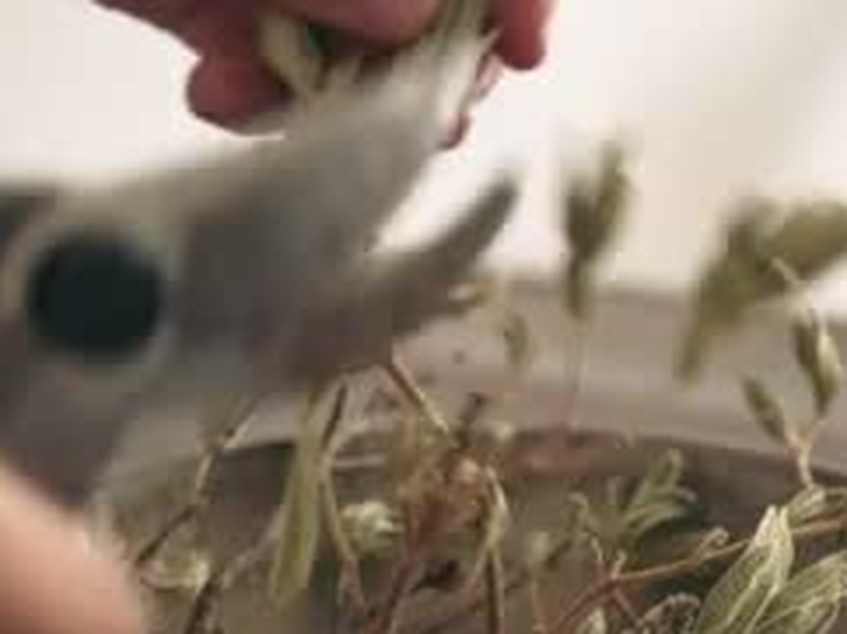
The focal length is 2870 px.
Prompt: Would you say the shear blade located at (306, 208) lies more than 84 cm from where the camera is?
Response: no

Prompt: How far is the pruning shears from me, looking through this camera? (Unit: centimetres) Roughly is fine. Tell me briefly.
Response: Maybe 45 cm.

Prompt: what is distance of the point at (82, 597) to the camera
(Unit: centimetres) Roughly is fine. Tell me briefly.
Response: 41 cm, roughly.

